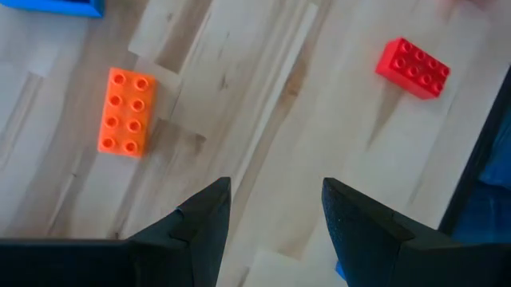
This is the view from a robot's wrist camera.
What's the camera's distance to the tabletop near (240, 96)?
(A) 231 mm
(B) 128 mm
(C) 70 mm
(A) 231 mm

Looking at this picture, how long is the orange block near (126, 110)?
(A) 31 mm
(B) 65 mm
(B) 65 mm

I'd like to know the distance between the orange block near (126, 110) and the tabletop near (240, 96).
(A) 93 mm
(B) 36 mm
(C) 58 mm
(A) 93 mm

